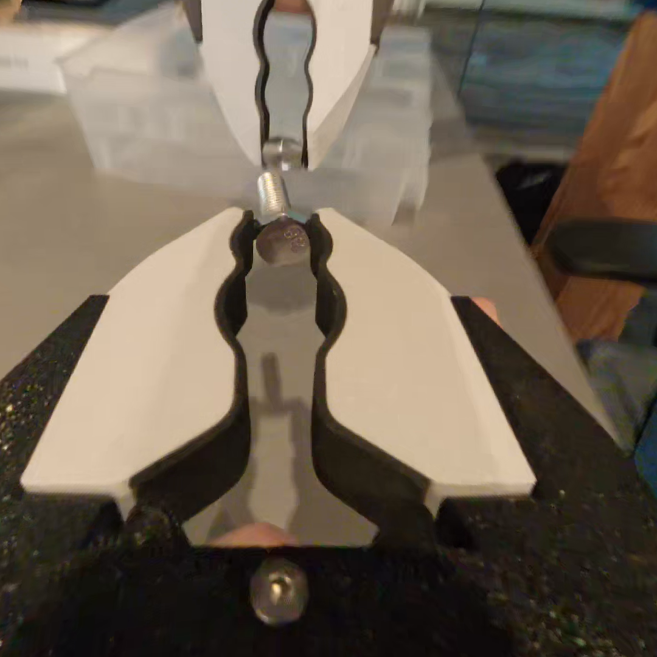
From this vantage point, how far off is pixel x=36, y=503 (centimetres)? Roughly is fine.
6 centimetres
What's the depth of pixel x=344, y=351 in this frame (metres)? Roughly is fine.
0.08 metres
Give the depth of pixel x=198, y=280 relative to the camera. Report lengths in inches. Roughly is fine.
4 inches
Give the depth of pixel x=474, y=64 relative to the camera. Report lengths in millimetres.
3215 millimetres
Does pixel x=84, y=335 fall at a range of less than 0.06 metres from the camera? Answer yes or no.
no
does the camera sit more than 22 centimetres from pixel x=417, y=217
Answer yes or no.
yes
